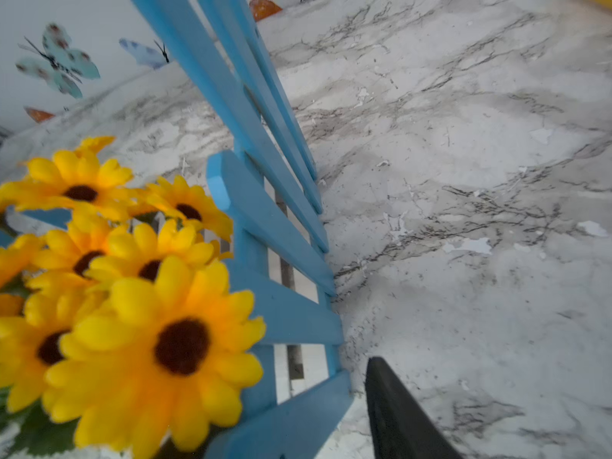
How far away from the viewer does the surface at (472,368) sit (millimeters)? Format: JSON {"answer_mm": 180}
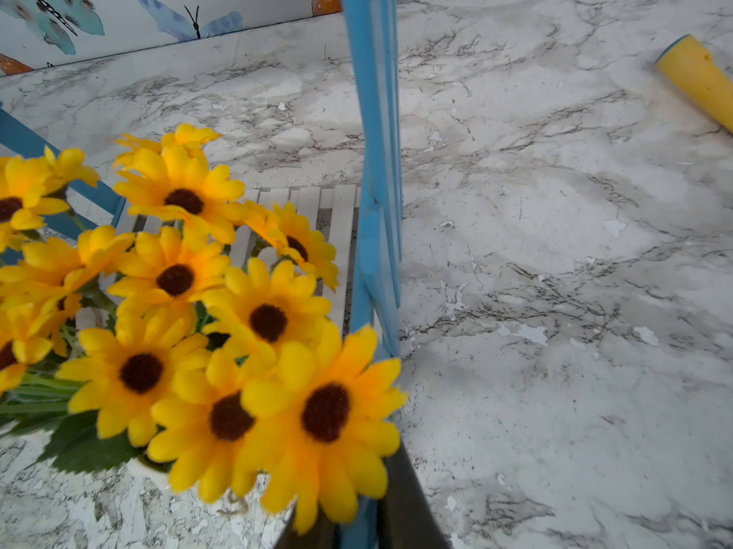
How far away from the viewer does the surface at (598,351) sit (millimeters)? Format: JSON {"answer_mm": 223}
